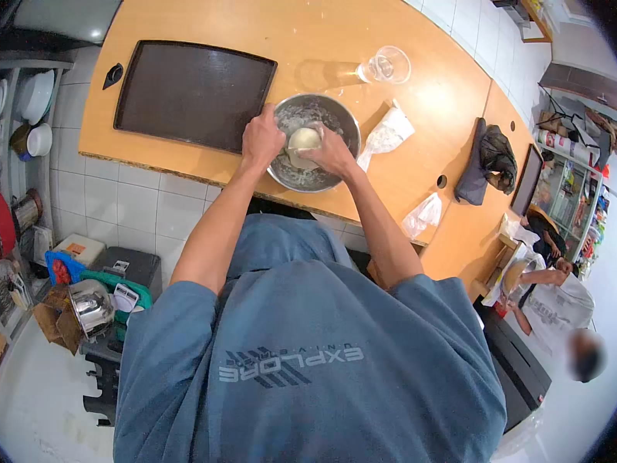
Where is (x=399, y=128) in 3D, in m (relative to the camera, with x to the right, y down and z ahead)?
(0.236, -0.264, 0.540)

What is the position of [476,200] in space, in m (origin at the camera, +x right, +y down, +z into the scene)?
(0.621, -0.113, 0.710)

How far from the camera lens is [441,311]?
10.93 inches

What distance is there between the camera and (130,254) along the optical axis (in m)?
1.24

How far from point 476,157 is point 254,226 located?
781 millimetres

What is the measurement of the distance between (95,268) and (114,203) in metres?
0.42

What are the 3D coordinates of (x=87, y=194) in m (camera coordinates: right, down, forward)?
(-1.422, -0.243, 1.010)

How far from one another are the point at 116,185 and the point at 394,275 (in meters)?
1.51

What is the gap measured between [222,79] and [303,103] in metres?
0.20

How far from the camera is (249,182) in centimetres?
38.9

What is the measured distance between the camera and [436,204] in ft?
2.27

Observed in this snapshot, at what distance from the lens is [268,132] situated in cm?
42.0

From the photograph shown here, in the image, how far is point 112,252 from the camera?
1.16 meters

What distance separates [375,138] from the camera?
549 mm

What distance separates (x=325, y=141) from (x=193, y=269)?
0.33 meters

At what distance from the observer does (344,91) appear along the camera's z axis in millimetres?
513

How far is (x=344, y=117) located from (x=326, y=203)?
0.24 metres

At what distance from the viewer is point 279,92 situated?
49.0 cm
